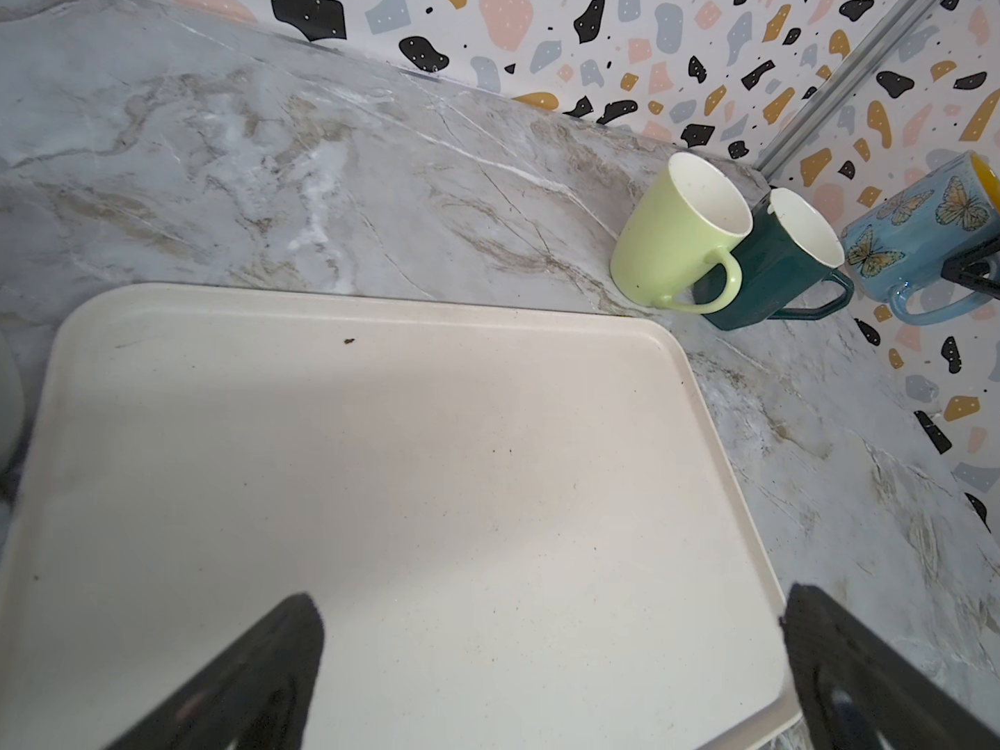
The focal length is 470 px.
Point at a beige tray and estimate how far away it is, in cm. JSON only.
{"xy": [469, 469], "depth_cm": 26.9}
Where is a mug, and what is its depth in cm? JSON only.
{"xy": [683, 232], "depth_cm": 34.9}
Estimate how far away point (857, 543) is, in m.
0.40
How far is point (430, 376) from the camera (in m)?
0.29
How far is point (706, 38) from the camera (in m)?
0.55
